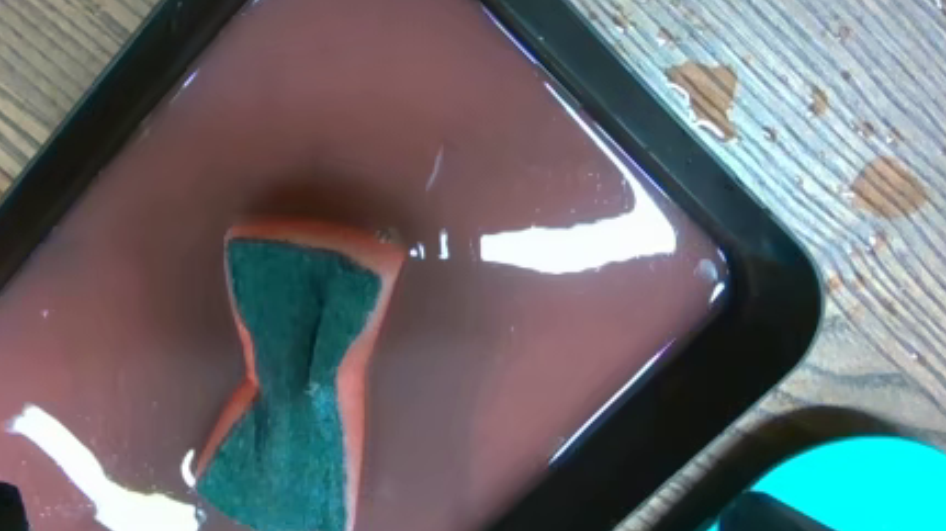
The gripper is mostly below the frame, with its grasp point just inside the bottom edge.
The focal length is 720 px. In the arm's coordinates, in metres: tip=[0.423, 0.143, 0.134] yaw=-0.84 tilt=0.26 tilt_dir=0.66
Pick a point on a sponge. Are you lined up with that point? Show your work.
Sponge: at (312, 268)
Going straight down, the gripper lands at: (365, 318)
Error right in the picture ≈ -0.015 m
Error up in the picture ≈ 0.013 m
Picture right, in the arm's axes = (cos(yaw), sin(yaw)) = (cos(-0.84), sin(-0.84)) = (0.667, -0.745)
Picture up, in the arm's axes = (-sin(yaw), cos(yaw)) = (0.745, 0.667)
Move = error right × picture right + error up × picture up = -0.015 × (0.667, -0.745) + 0.013 × (0.745, 0.667) = (0.000, 0.020) m
Goal = tip + move = (0.423, 0.143) + (0.000, 0.020) = (0.423, 0.163) m
Length of the move = √(0.000² + 0.020²) = 0.02000 m
Lined up (within 0.02 m)? 0.02000 ≥ 0.02, so no
